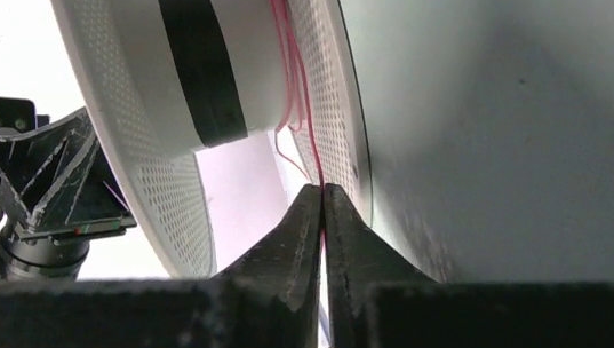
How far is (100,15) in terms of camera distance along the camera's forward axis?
0.477 feet

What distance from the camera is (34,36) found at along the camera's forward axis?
62.7cm

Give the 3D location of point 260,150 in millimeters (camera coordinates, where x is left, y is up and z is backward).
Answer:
(67, 35, -717)

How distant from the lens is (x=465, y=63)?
0.071 m

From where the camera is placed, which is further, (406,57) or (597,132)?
(406,57)

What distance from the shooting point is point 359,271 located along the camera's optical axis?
3.28 inches

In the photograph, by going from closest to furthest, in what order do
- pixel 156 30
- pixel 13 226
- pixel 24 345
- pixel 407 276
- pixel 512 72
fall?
1. pixel 24 345
2. pixel 512 72
3. pixel 407 276
4. pixel 156 30
5. pixel 13 226

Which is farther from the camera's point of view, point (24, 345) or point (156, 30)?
point (156, 30)

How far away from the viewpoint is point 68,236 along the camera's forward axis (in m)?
0.324

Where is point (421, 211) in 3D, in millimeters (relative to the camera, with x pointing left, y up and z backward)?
(-27, -9, -116)

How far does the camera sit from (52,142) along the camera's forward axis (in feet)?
1.037

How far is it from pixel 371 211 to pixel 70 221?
23.1cm

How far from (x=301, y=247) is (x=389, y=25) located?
0.048 meters

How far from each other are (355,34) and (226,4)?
69mm

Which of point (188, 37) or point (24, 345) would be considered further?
point (188, 37)

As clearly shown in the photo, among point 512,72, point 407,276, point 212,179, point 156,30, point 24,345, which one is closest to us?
point 24,345

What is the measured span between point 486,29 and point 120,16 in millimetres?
139

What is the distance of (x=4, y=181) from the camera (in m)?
0.322

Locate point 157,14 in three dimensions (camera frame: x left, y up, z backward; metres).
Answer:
(0.052, 0.056, -0.170)

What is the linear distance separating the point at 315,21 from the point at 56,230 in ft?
0.809

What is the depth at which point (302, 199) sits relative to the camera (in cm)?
12.8

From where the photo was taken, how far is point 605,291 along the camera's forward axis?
3.4 cm

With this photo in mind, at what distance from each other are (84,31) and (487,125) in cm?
10.2
